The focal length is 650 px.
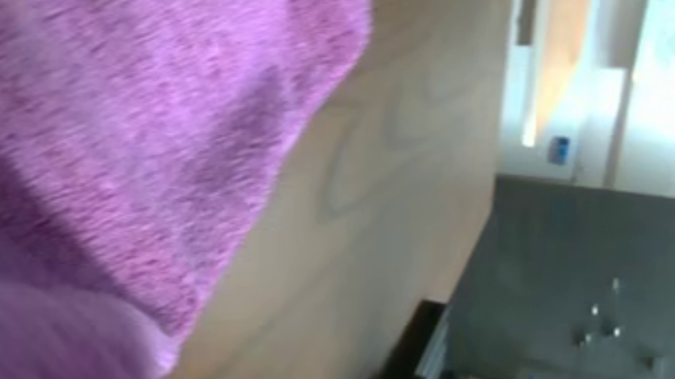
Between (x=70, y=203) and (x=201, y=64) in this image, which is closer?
(x=70, y=203)

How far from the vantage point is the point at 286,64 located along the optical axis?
22.6 cm

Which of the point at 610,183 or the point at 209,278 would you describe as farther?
the point at 610,183

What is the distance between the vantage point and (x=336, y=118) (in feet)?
0.97

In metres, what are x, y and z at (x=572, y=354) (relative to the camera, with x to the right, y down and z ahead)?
(1.226, 0.868, 3.420)

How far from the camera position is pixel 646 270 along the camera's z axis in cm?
324.4

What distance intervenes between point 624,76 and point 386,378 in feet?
11.33

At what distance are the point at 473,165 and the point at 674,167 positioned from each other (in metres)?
3.25

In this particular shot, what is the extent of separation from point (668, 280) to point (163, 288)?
3.50 meters

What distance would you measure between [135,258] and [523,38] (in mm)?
1027

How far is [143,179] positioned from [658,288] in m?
3.51

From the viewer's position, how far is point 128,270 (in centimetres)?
15.7

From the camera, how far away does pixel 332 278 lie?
32.1 centimetres

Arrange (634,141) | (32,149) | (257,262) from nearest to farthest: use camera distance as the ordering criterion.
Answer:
(32,149) < (257,262) < (634,141)

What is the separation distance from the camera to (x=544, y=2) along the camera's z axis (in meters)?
1.06

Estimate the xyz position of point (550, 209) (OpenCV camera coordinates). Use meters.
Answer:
(1.065, 0.107, 3.338)

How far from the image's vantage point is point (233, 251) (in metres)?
0.20

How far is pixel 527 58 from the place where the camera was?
1095mm

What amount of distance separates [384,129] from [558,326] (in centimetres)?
333.0

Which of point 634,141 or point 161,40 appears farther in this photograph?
point 634,141

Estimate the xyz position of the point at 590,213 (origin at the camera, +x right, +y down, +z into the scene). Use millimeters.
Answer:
(1241, 124, 3286)

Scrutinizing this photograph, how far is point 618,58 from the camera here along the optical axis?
11.500 feet

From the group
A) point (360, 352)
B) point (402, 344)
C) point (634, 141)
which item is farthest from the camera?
point (634, 141)
